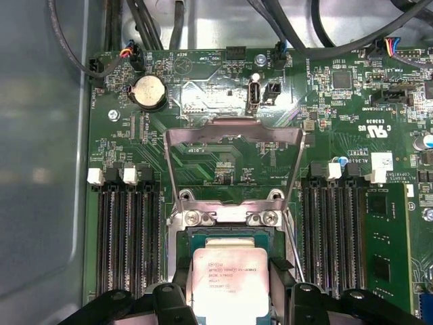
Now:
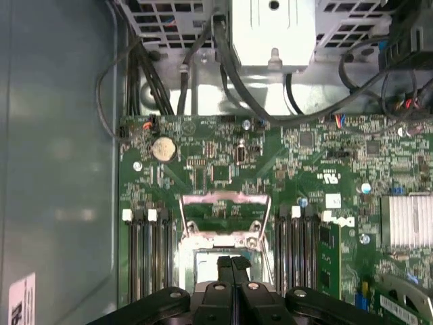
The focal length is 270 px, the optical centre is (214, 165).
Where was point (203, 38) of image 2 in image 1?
out of view
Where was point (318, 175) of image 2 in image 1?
[360, 127]
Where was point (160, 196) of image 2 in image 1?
[143, 156]
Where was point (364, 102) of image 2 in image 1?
[415, 37]
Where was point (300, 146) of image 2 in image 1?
[333, 88]
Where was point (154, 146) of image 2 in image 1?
[136, 87]
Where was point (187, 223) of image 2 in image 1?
[179, 192]
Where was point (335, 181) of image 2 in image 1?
[384, 135]
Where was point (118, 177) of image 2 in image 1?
[88, 130]
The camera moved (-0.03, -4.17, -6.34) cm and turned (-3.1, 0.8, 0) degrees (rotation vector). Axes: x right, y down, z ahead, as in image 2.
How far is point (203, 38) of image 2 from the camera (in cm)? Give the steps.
Same point in image 1: out of view, so can't triangulate
Estimated depth: about 22.1 cm
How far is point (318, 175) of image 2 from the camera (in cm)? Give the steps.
Same point in image 1: (360, 127)
Lens distortion: small
With the camera's turn undone = (360, 127) rotated by (3.1, -0.8, 0) degrees = (356, 112)
Parallax in y = 112 - 175 = -63 px
Pixels from centre = 112 - 165 = -53 px
Depth = (focal length * move down - pixels from centre * move ahead) / parallax = (270 * (-4.17) - (-53) * (-6.34)) / (-63) = (-1125.9 - 336.02) / (-63) = -1461.92 / (-63) = 23.2 cm
